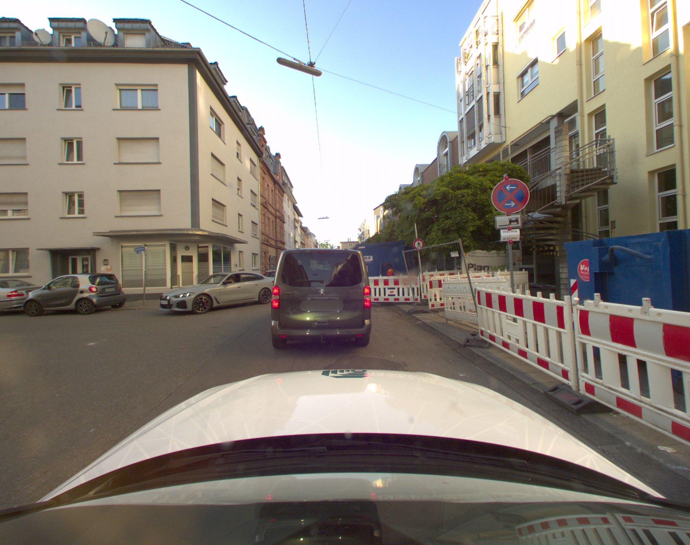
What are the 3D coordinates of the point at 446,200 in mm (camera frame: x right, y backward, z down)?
(3611, -9950, -2542)

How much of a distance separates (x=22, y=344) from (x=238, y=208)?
51.4 feet

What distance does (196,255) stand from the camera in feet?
51.8

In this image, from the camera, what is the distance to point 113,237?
1400 centimetres

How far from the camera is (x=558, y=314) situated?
3.18 m

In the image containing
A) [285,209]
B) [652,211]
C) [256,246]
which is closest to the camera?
[652,211]

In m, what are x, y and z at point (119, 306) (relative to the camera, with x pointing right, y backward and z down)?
(-9.64, -11.77, 1.41)

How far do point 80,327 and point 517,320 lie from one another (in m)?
10.8

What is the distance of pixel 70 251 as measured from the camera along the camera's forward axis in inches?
540

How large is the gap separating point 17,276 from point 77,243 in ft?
11.4

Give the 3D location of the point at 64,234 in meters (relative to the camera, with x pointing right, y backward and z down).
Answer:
(-14.30, -13.87, -1.92)

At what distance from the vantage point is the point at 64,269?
46.6 feet

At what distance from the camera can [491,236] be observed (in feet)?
41.3

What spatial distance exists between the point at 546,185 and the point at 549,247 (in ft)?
7.60

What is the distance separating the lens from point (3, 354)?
217 inches

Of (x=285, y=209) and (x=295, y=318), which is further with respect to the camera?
(x=285, y=209)

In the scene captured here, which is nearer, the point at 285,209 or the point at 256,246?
the point at 256,246

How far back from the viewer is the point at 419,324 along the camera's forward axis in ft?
23.9

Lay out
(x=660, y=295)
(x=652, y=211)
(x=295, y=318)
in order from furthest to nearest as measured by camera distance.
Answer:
1. (x=652, y=211)
2. (x=295, y=318)
3. (x=660, y=295)

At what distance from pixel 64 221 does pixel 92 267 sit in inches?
108

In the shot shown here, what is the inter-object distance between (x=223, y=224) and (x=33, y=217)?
8876mm

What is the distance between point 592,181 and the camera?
28.2ft

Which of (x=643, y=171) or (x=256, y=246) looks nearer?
(x=643, y=171)
